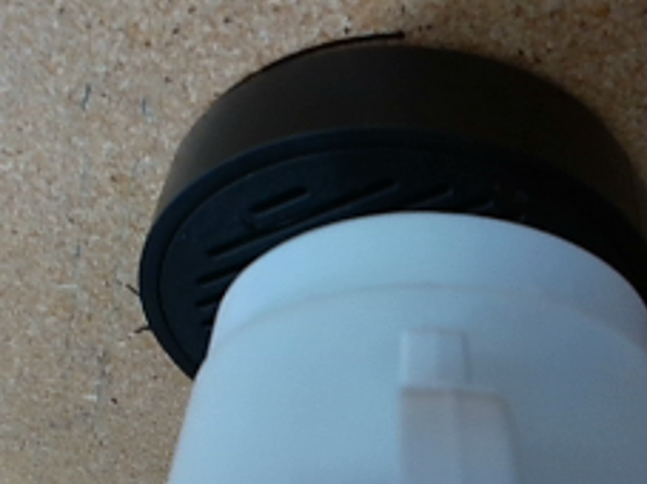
**Depth reading at point column 163, row 340 in meters? Tell me briefly.**
Estimated at 0.216 m.

**Tell me the distance between the camera and point column 246, row 209. Answer in meters. Tell me briefly.**
0.179 m, roughly.

**From this vantage point, how far off is point column 158, row 437 in meters? Tell me briefly.**
Roughly 0.313 m.

**Point column 15, row 442 — depth in meters? Tell me briefly.**
0.327 m.

